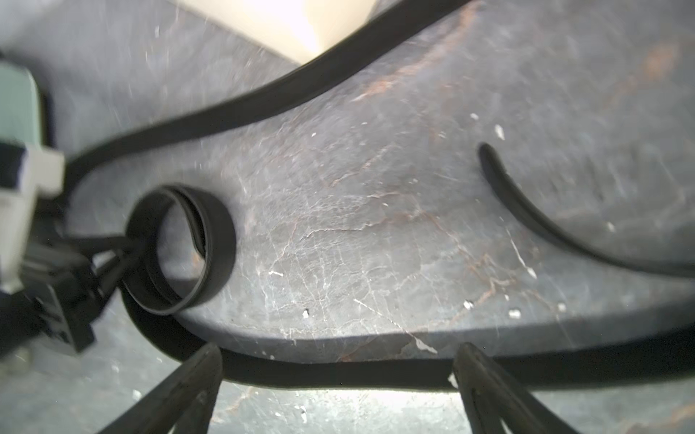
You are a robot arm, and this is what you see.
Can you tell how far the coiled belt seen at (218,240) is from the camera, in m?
Looks like 0.205 metres.

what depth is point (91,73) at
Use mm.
Approximately 307 millimetres.

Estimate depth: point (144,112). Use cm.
Maybe 28.1 centimetres.

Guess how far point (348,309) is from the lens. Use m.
About 0.195 metres.

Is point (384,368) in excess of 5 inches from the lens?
yes

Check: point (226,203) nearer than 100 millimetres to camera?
no

